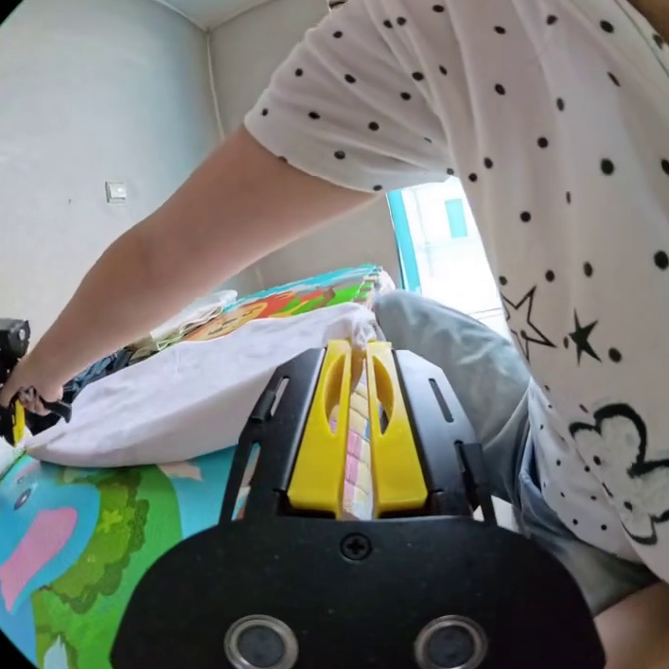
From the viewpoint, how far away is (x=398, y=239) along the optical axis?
6.178 feet

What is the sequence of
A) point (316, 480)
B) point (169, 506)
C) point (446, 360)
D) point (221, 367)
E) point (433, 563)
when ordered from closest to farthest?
point (433, 563) < point (316, 480) < point (169, 506) < point (221, 367) < point (446, 360)

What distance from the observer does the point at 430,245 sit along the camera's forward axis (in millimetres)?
1964

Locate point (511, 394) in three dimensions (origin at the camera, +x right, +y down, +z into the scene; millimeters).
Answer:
(291, 100, 373)

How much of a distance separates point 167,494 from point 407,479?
9.55 inches

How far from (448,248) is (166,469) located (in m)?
2.192

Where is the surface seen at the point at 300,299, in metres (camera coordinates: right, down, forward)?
(-0.097, -0.099, 0.749)

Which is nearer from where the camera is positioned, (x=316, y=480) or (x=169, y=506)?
(x=316, y=480)

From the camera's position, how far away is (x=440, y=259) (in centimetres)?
198.7

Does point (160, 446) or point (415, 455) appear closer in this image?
point (415, 455)

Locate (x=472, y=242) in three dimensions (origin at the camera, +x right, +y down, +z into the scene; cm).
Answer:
(109.6, -74.7, 188.4)

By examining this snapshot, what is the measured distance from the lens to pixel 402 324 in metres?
0.549

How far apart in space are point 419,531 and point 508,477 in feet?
1.457

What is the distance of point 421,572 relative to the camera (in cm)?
3.8

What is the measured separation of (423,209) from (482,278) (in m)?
0.741

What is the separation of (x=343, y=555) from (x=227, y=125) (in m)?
2.615

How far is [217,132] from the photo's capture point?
5.635 ft

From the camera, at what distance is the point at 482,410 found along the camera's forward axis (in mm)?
404

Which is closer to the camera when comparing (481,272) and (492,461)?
(492,461)

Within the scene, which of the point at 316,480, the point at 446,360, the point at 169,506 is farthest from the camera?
the point at 446,360

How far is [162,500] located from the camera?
7.38 inches

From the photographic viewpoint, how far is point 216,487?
0.196m
